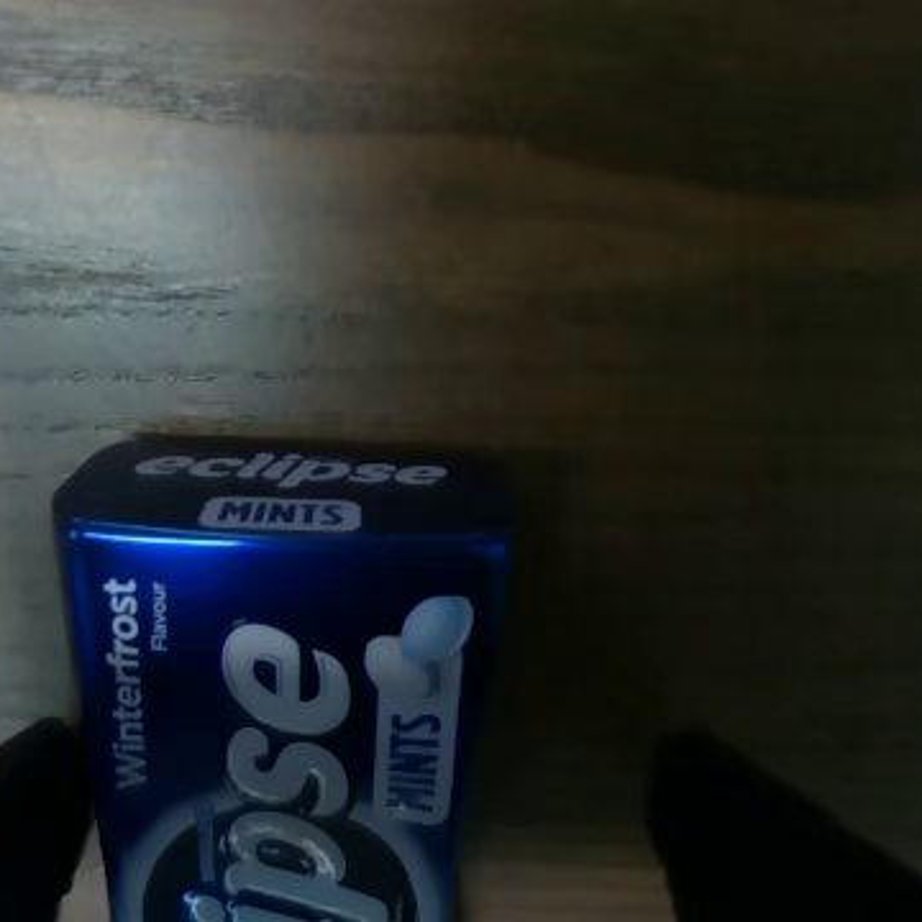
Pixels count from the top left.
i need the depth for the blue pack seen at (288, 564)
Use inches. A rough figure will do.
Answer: Approximately 3 inches.
